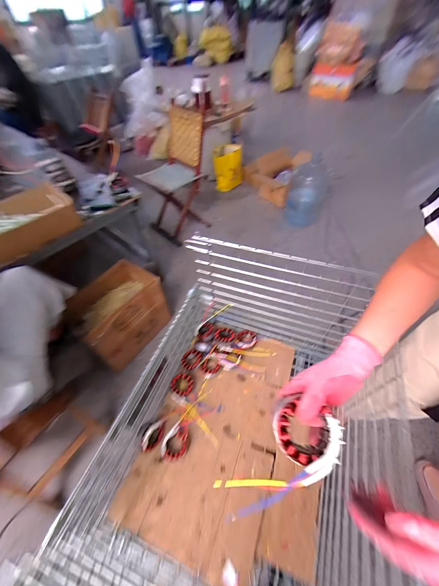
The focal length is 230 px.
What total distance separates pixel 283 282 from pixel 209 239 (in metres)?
0.274

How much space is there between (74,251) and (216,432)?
148.1 cm

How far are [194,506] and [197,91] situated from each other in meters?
2.645

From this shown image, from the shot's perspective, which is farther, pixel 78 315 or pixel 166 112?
pixel 166 112

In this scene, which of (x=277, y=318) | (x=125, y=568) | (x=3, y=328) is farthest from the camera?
(x=277, y=318)

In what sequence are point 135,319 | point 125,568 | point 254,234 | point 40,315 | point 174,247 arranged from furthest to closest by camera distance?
point 254,234
point 174,247
point 135,319
point 40,315
point 125,568

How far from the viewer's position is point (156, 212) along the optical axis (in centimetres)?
169.1

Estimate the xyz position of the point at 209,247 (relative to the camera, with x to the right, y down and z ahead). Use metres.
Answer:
(-0.032, -0.145, 0.733)

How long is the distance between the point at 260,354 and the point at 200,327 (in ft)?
0.937

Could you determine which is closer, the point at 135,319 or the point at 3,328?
the point at 3,328

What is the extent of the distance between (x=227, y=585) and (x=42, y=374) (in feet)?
2.467

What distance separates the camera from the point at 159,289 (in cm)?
107.6

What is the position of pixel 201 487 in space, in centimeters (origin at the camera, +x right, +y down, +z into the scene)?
(-5.7, 62.1, 73.7)

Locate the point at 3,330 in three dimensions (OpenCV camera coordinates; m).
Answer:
(-0.587, 0.100, 0.624)

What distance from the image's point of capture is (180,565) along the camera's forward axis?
619mm

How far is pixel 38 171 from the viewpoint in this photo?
3.110 ft

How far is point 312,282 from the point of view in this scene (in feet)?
2.294

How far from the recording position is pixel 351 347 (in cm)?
34.9

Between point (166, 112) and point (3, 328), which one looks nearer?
point (3, 328)

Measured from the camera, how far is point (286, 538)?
2.181 feet

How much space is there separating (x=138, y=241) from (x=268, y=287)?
93.6 centimetres

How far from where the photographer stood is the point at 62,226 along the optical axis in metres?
0.860

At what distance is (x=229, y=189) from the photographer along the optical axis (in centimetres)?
209.9
